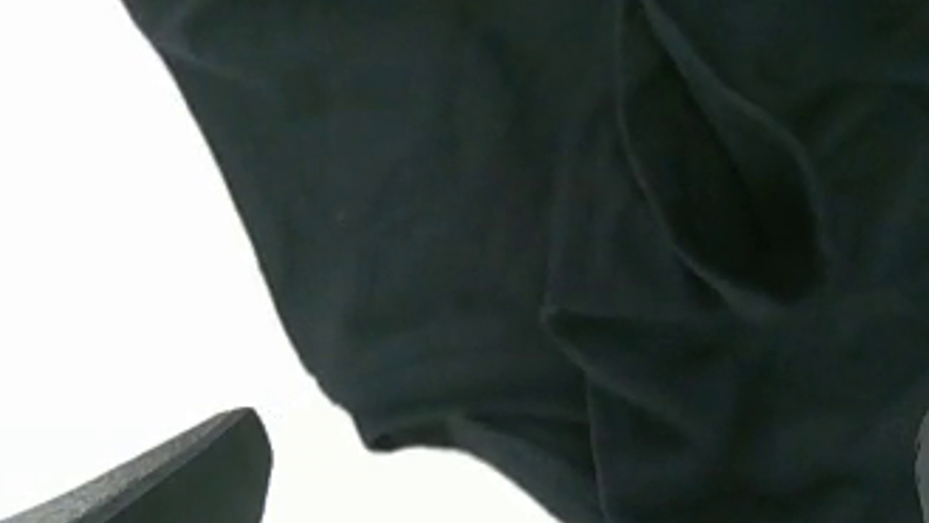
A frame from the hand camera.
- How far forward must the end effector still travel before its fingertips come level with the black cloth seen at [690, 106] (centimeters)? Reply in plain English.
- Ignoring sideways offset, the black cloth seen at [690, 106] is ahead of the fingertips along the gripper's pointing direction by 9.1 cm.
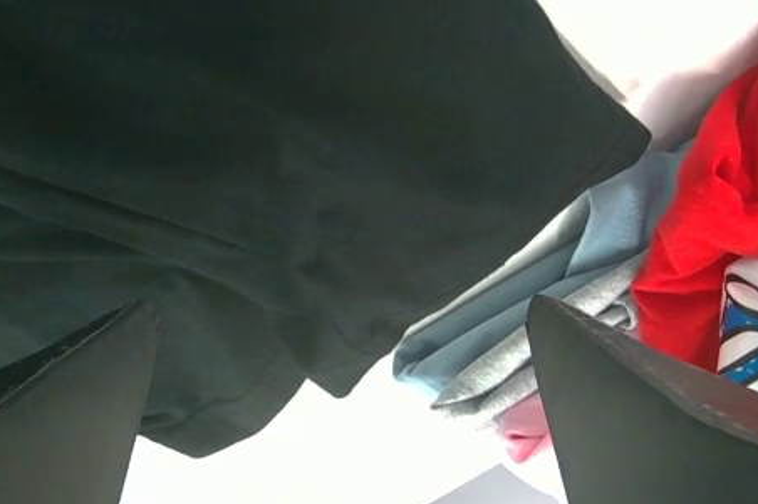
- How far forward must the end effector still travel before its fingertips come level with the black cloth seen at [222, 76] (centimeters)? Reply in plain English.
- Ignoring sideways offset, the black cloth seen at [222, 76] is ahead of the fingertips along the gripper's pointing direction by 3.3 cm.
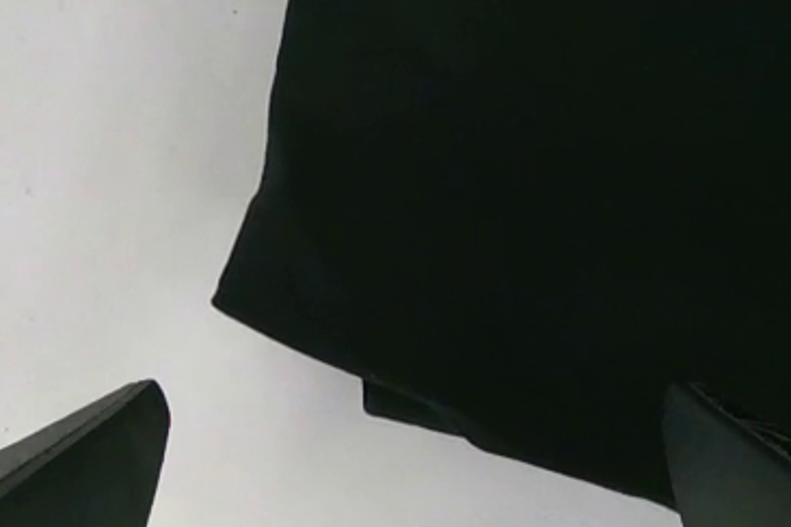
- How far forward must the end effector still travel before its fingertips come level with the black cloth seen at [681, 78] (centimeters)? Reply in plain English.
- Ignoring sideways offset, the black cloth seen at [681, 78] is ahead of the fingertips along the gripper's pointing direction by 6.3 cm.
